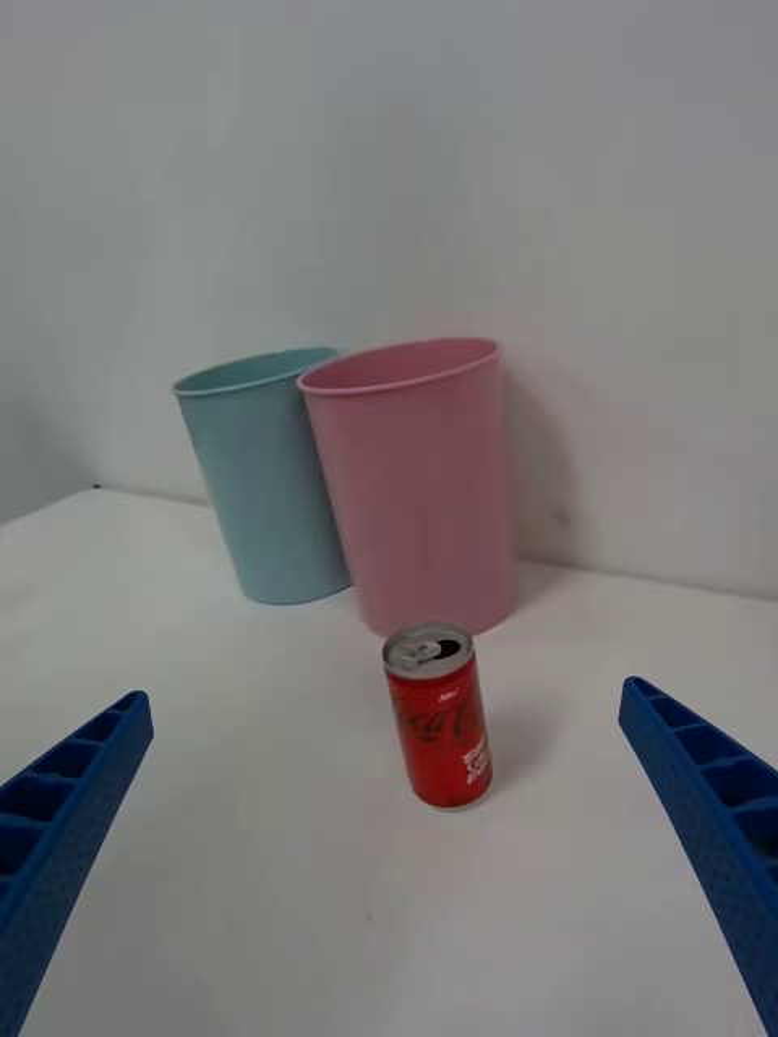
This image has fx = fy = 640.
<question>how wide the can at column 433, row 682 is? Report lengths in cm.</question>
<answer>About 4.9 cm.</answer>
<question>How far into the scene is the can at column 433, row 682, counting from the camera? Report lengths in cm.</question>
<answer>About 33.7 cm.</answer>
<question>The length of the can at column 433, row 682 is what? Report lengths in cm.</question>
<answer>About 11.0 cm.</answer>
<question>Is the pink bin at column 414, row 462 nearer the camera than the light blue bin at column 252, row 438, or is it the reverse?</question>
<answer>The pink bin.</answer>
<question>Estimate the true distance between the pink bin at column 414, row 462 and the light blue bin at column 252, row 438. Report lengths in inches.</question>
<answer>About 6.6 in.</answer>
